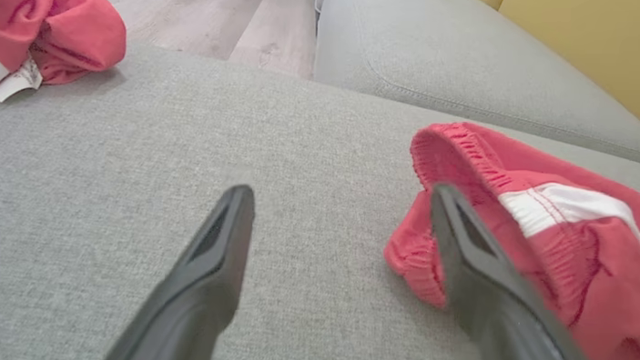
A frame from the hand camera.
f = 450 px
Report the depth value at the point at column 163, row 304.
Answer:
2.9 inches.
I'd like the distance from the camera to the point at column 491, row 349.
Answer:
2.9 inches.
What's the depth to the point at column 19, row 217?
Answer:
8.1 inches.
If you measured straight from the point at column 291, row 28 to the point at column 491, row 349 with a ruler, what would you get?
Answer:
74.2 inches.
